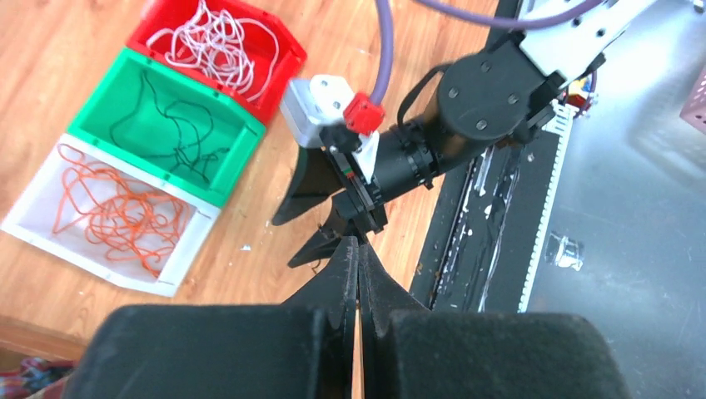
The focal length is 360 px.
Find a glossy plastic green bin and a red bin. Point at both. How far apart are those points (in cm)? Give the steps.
Glossy plastic green bin: pixel (160, 120), depth: about 48.7 cm
Red bin: pixel (261, 41), depth: about 48.9 cm
Gap in the image plane: about 17.5 cm
Depth gap = 48.9 - 48.7 = 0.2 cm
Straight-line distance = sqrt(gap in the image plane^2 + depth gap^2) = sqrt(17.5^2 + 0.2^2) = 17.5 cm
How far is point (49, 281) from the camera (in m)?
0.44
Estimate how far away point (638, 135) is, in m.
0.57
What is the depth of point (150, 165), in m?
0.40
